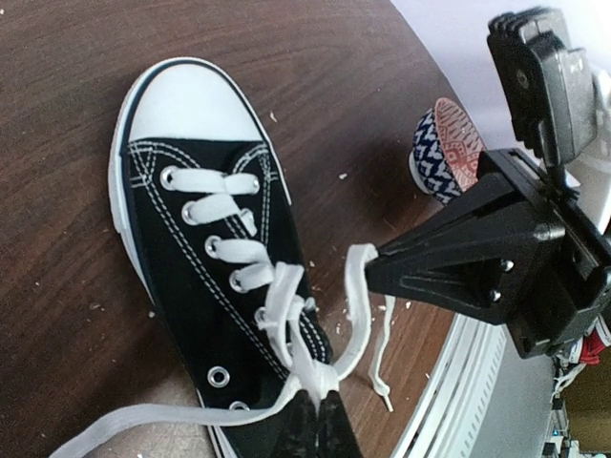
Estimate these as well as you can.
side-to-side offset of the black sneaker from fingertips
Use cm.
Best guess: 4.6 cm to the left.
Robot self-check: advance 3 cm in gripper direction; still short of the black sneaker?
Yes
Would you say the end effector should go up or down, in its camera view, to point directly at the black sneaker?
Up from the camera's view.
